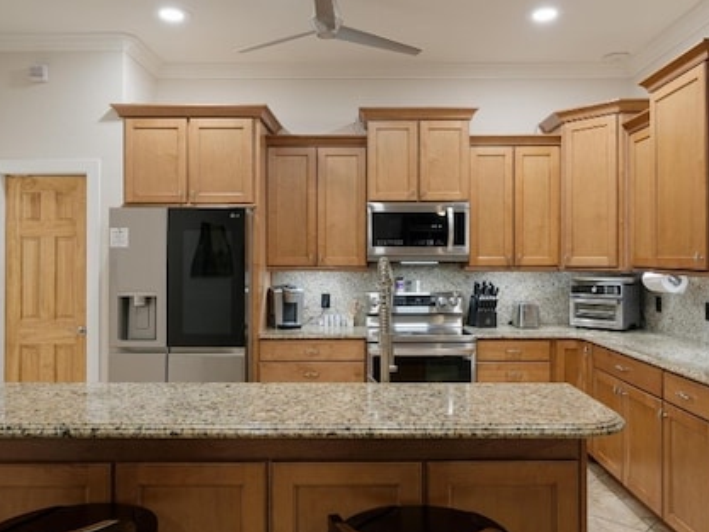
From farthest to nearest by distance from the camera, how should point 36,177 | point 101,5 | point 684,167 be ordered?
1. point 36,177
2. point 101,5
3. point 684,167

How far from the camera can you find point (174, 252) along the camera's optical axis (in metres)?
3.71

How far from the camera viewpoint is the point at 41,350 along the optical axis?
4.16 metres

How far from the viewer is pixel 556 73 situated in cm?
445

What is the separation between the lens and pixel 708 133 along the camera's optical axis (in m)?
2.69

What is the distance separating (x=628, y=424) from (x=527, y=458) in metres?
1.89

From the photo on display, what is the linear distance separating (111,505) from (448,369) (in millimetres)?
2641

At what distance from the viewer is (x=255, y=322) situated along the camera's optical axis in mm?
3848

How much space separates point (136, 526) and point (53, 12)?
3.42 metres

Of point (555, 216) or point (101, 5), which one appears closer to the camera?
point (101, 5)

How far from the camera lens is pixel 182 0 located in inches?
134

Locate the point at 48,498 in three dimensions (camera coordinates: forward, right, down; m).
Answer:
(1.72, -0.92, 0.70)

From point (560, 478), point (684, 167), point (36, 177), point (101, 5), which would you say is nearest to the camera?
point (560, 478)

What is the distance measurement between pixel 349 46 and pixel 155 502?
11.3 feet

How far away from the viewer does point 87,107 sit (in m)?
4.02

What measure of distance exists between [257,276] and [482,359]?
1.70 metres

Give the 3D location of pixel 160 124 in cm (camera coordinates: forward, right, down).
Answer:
(393, -136, -100)

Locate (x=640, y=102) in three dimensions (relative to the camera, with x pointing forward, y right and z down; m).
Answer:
(3.70, 1.97, -1.12)

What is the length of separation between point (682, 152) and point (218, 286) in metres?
2.89

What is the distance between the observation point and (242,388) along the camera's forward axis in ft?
6.78

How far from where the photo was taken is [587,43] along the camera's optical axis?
13.1 ft

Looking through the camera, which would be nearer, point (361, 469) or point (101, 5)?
point (361, 469)

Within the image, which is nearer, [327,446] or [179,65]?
[327,446]
